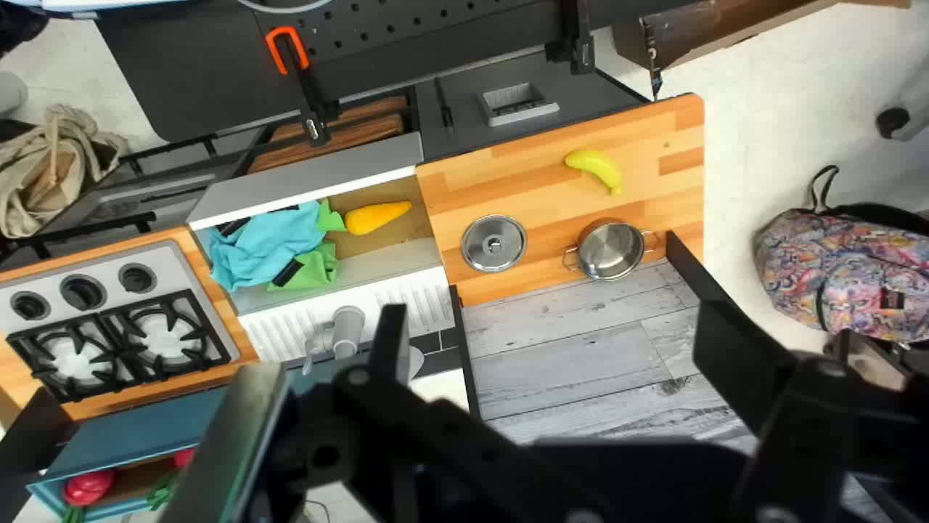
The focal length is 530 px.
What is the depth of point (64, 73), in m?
1.185
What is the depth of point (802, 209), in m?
1.408
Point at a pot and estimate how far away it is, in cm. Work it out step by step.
Location: (611, 249)
Opposite edges: (601, 280), (619, 222)
Span in the image = sqrt((619 - 601)^2 + (280 - 222)^2) = 61 px
True span ≈ 9.9 cm
Depth = focal length * true span / span in the image = 530 * 9.9 / 61 = 86.0 cm
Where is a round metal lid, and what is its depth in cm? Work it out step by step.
Location: (495, 234)
Opposite edges: (461, 243), (526, 243)
Span in the image = 526 - 461 = 65 px
True span ≈ 9.9 cm
Depth = focal length * true span / span in the image = 530 * 9.9 / 65 = 80.7 cm
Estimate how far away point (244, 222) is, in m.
0.845
